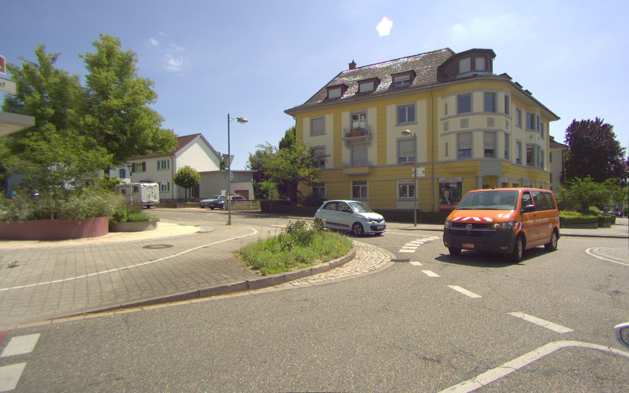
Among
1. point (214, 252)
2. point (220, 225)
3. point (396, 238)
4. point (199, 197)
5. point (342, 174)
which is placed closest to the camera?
point (214, 252)

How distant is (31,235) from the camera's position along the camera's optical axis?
371 inches

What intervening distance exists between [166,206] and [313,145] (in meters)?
17.1

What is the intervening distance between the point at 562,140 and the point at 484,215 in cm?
5213

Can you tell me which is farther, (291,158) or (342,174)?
(342,174)

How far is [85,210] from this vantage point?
10.3m

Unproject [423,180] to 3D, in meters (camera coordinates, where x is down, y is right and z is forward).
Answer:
(-1.53, 9.32, 28.23)

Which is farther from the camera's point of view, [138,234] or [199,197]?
[199,197]

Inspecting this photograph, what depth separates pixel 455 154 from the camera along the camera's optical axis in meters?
26.5

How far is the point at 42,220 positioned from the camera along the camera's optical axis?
376 inches

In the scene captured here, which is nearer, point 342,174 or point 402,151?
point 402,151

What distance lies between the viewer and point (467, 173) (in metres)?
26.5

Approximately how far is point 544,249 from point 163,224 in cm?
1468

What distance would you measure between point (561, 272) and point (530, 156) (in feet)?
102

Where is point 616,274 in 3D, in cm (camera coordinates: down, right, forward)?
(145, 601, 646)

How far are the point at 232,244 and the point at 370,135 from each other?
2366cm

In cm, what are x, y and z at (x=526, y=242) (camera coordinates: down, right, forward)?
(118, 586, 901)

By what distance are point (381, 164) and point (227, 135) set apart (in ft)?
55.0

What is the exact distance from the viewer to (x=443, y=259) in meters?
8.46

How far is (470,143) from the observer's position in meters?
25.9

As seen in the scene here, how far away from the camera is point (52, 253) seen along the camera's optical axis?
7.30m

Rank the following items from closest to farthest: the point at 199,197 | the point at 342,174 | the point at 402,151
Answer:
1. the point at 402,151
2. the point at 342,174
3. the point at 199,197

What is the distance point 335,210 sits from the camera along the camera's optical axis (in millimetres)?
15206
